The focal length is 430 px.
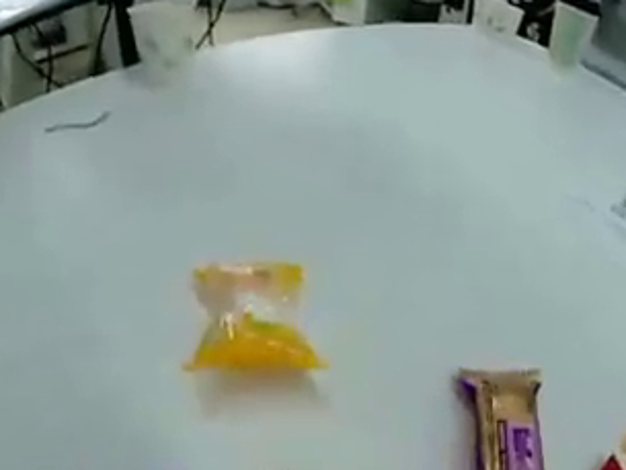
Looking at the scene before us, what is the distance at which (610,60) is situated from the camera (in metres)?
1.435

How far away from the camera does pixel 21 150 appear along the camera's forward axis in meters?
0.446

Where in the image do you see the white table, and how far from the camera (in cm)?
[349,159], 42.7 cm

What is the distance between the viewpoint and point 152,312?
0.245 metres

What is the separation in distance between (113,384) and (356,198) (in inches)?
9.51

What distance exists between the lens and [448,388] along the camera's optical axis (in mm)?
214

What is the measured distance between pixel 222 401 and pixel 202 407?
0.036 ft

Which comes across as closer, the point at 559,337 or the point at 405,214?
the point at 559,337

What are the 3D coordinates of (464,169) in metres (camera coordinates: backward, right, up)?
(-0.431, 0.157, 0.071)

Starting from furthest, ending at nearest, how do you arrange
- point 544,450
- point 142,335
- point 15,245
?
point 15,245
point 142,335
point 544,450

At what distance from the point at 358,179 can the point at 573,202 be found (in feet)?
0.776

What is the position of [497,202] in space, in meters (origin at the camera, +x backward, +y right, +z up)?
(-0.384, 0.173, 0.035)

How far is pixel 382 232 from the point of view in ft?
1.072

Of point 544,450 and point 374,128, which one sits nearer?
point 544,450

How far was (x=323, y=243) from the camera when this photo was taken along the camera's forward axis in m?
0.310

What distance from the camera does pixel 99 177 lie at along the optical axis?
382 millimetres

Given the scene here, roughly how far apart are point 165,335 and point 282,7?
465.8cm

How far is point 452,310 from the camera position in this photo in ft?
0.860

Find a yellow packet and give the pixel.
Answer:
(253, 319)
